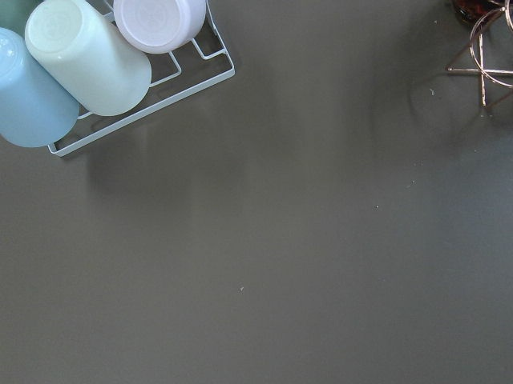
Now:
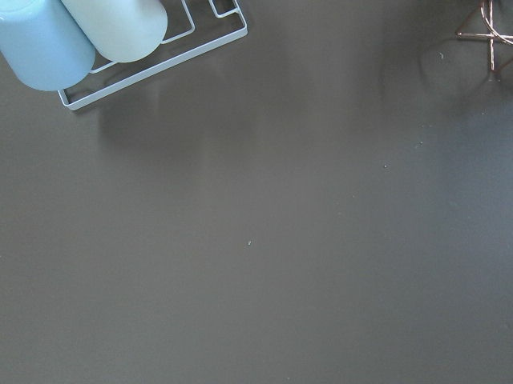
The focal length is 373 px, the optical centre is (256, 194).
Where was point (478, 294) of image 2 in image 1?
[475, 336]
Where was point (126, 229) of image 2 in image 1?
[117, 277]
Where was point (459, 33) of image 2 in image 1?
[450, 68]
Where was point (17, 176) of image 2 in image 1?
[6, 225]
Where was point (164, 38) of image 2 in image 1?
[152, 82]
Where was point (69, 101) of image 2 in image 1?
[57, 148]
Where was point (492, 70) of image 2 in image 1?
[484, 105]
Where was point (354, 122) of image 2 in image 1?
[345, 162]
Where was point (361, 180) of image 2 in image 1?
[353, 221]
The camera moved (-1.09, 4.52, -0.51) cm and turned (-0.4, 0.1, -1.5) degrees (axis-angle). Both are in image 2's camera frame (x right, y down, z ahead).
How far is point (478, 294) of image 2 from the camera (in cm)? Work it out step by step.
Match in image 1: (475, 336)
Lens distortion: small
Without the rotation = (475, 336) rotated by (0.4, -0.1, 1.5) degrees = (470, 339)
Parallax in y = 339 − 294 = 45 px
Pixels from centre = 339 − 194 = 145 px
Depth = (focal length × move down − pixels from centre × move ahead) ÷ parallax = (373 × 4.52 − 145 × (-0.51)) ÷ 45 = (1685.96 − (-73.95)) ÷ 45 = 1759.91 ÷ 45 = 39.1 cm
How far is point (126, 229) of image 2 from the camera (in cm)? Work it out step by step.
Match in image 1: (117, 277)
Lens distortion: small
Without the rotation = (117, 277) rotated by (0.4, -0.1, 1.5) degrees = (114, 271)
Parallax in y = 271 − 229 = 42 px
Pixels from centre = 271 − 194 = 77 px
Depth = (focal length × move down − pixels from centre × move ahead) ÷ parallax = (373 × 4.52 − 77 × (-0.51)) ÷ 42 = (1685.96 − (-39.27)) ÷ 42 = 1725.23 ÷ 42 = 41.1 cm
